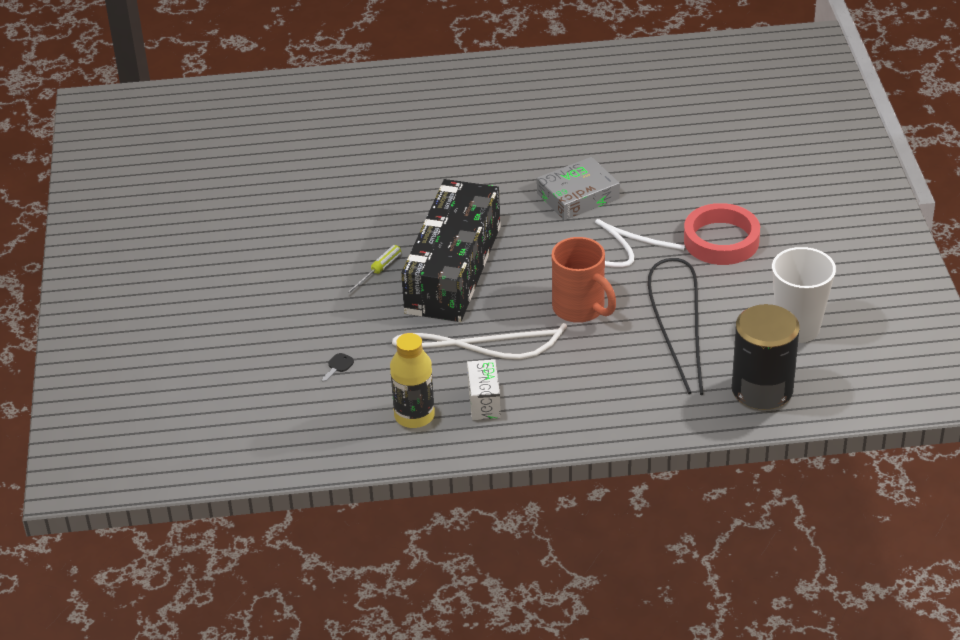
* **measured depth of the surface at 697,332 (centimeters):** 253
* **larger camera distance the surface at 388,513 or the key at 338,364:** surface at 388,513
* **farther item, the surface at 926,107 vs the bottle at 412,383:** surface at 926,107
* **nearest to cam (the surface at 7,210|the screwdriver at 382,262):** screwdriver at 382,262
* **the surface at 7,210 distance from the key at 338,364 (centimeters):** 181
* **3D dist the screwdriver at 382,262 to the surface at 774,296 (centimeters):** 51
